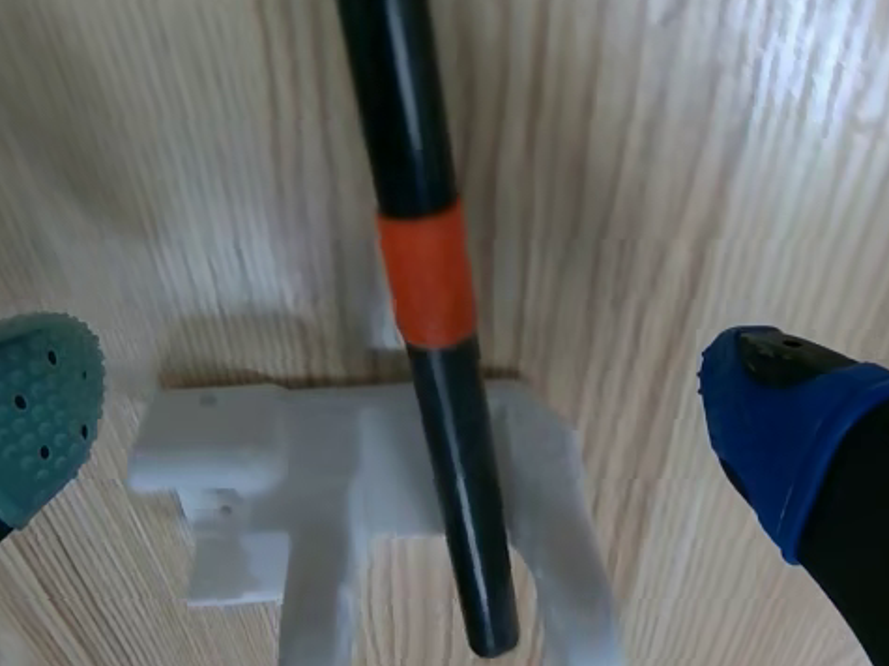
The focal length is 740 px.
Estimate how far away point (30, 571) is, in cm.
18.2
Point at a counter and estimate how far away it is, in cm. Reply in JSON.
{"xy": [85, 124], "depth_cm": 11.4}
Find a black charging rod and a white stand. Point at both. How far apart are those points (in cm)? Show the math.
Black charging rod: at (405, 103), depth ≈ 9.3 cm
White stand: at (231, 459), depth ≈ 13.2 cm
Offset in the image plane ≈ 6.3 cm
Depth offset = 13.2 - 9.3 = 3.9 cm
Straight-line distance = sqrt(offset in the image plane^2 + depth offset^2) = sqrt(6.3^2 + 3.9^2) = 7.4 cm
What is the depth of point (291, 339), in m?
0.144
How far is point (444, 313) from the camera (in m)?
0.107
